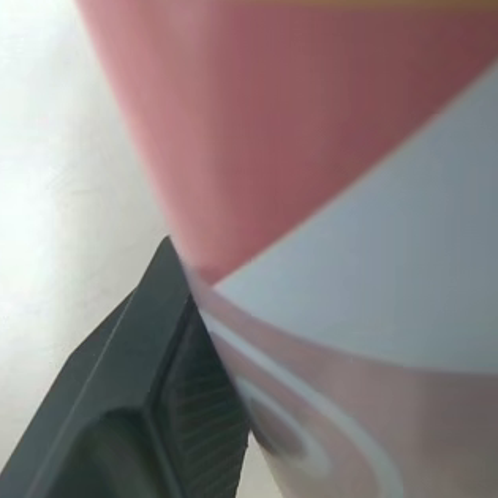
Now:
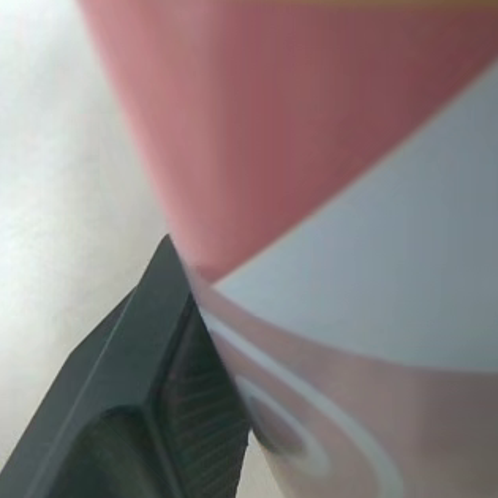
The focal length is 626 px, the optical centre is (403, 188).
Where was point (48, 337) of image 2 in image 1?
[40, 350]
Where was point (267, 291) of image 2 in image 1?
moved
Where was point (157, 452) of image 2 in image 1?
on the gripper
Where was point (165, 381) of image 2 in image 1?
on the gripper
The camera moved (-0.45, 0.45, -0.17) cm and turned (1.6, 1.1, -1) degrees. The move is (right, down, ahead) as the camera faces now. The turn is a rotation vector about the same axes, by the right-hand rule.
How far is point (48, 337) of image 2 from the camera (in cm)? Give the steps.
Same point in image 1: (40, 350)
Lens distortion: too large to triangulate
Estimated depth ≈ 11.4 cm
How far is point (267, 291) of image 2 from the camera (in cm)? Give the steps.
Same point in image 1: it moved, so can't triangulate
Estimated depth ≈ 5.9 cm
